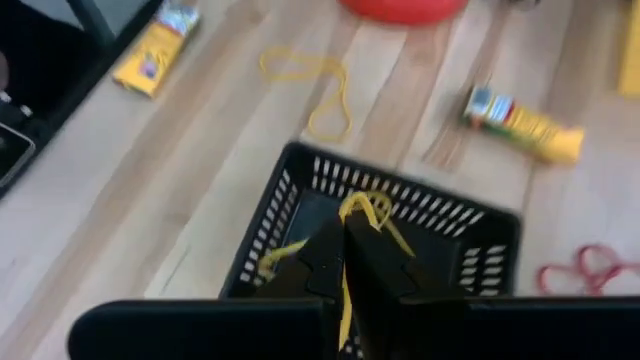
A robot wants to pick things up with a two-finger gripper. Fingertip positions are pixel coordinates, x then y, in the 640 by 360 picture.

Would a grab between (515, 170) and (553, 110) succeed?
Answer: Yes

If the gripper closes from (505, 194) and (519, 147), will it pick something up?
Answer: No

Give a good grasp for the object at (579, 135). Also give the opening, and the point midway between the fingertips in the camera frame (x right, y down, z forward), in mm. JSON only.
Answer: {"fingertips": [[486, 155], [513, 95]], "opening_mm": 67, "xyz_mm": [154, -45, 274]}

